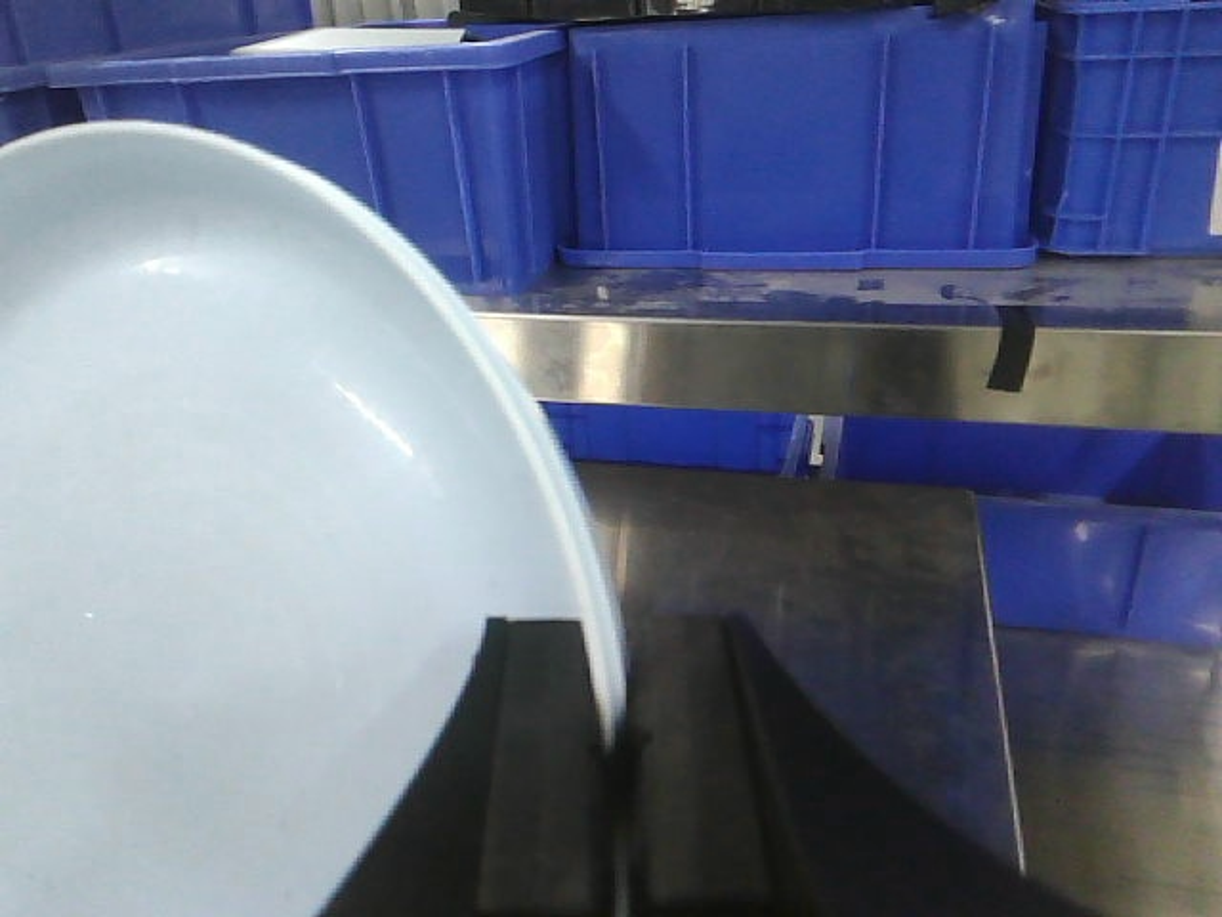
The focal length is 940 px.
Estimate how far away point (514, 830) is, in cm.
8.0
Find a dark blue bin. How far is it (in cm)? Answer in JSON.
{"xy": [447, 138], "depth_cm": 63.3}
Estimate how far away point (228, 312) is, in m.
0.159
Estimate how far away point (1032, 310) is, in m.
0.533
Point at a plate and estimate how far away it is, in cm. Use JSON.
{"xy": [281, 478], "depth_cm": 15.9}
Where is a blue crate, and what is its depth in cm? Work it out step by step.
Location: (837, 138)
Endpoints: (576, 138), (1034, 133)
Apparent span = √((1034 - 576)² + (138 - 133)²) = 458 px
Actual span ≈ 32.0 cm
Depth = focal length × actual span / apparent span = 940 × 32.0 / 458 = 65.7 cm
